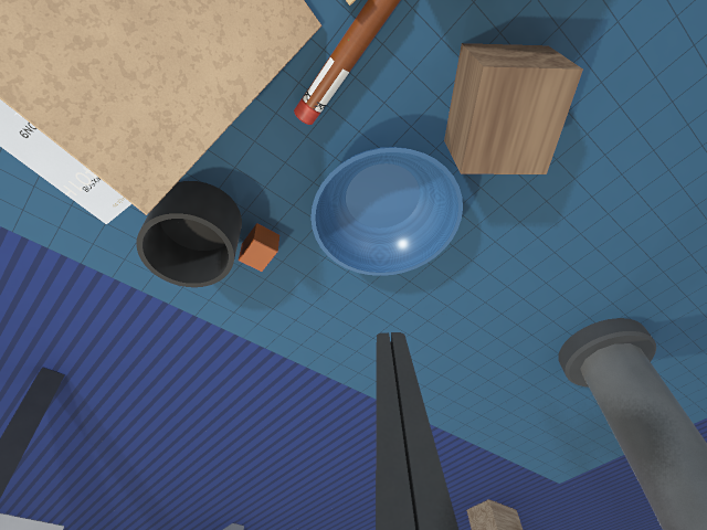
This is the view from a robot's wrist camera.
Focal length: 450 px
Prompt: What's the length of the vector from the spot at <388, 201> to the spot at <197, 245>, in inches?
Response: 6.0 inches

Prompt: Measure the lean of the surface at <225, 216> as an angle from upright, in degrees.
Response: 0°

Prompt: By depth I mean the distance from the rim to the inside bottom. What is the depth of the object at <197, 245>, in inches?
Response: 1.5 inches

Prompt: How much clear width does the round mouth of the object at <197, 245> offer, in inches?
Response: 2.2 inches

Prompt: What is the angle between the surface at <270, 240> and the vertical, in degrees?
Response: 1°

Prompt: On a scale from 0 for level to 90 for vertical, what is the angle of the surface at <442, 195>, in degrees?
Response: 54°

